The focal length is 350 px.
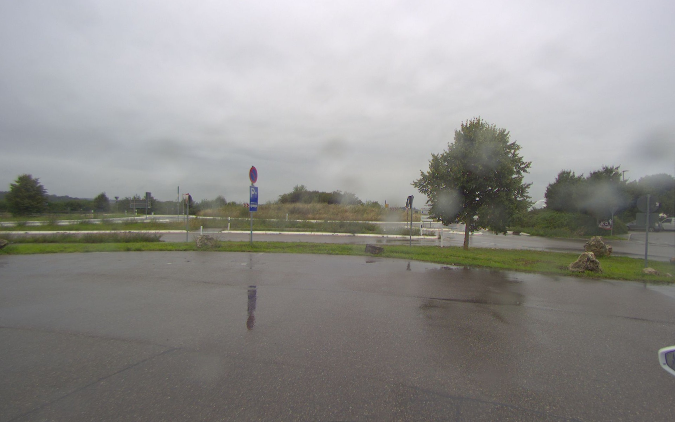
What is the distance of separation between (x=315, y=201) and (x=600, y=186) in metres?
41.7

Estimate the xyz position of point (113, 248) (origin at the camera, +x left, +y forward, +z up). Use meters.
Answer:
(7.04, 10.72, -1.03)

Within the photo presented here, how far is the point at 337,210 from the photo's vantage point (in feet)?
168

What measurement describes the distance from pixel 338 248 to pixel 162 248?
5.67 metres

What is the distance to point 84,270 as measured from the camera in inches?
288

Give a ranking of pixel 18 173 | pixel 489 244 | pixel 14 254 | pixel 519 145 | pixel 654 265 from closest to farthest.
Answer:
1. pixel 14 254
2. pixel 654 265
3. pixel 519 145
4. pixel 489 244
5. pixel 18 173

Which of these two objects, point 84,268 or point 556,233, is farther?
point 556,233

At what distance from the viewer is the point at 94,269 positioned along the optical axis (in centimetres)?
742

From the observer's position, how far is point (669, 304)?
587cm

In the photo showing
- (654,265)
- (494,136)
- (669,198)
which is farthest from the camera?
(669,198)

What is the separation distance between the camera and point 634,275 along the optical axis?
8766 millimetres

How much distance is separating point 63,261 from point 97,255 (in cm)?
111

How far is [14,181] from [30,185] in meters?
1.53

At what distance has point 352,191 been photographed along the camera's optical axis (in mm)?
67688

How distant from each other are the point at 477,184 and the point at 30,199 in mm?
55101

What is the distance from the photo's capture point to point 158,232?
23867mm

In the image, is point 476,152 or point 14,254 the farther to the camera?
point 476,152

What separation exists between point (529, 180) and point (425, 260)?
7.17 meters

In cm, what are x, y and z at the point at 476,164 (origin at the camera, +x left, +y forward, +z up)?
(-538, 1364, 187)

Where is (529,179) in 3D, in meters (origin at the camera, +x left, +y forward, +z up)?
(-8.06, 14.73, 1.38)

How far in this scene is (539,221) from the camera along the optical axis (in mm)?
38123

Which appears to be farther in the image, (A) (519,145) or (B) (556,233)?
(B) (556,233)

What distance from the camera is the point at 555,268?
9.36 m
